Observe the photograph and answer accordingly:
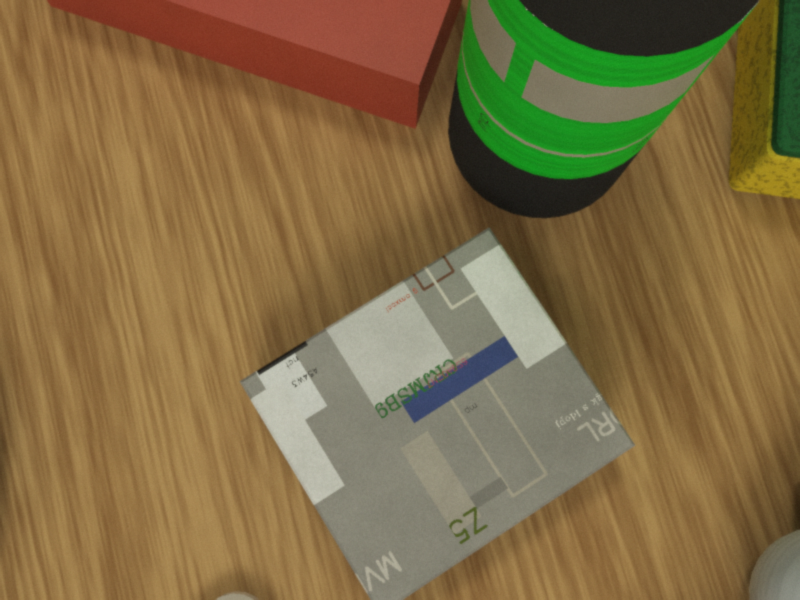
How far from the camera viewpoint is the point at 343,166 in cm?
29.1

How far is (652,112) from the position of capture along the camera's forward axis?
21.0 cm

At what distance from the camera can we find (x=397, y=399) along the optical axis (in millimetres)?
249

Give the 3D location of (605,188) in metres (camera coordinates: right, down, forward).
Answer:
(0.063, -0.034, 0.277)

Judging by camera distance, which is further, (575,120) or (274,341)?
(274,341)

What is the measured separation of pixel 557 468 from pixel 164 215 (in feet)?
0.477

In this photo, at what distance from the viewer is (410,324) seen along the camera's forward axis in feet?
0.830

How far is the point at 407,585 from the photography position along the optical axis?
24.0cm

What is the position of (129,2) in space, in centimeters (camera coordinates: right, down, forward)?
(-8.3, -9.1, 27.5)

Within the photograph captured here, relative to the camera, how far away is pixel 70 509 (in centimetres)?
27.0

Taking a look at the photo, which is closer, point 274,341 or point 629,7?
point 629,7

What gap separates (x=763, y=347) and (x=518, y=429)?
0.091 m

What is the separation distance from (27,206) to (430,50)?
5.41 inches

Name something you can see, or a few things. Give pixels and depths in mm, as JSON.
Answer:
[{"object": "box", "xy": [435, 417], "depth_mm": 248}]

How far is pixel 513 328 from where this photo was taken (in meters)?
0.253

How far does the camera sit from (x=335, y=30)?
0.263 m

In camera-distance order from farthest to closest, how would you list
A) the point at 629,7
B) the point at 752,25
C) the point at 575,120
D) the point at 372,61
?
the point at 752,25 > the point at 372,61 > the point at 575,120 > the point at 629,7
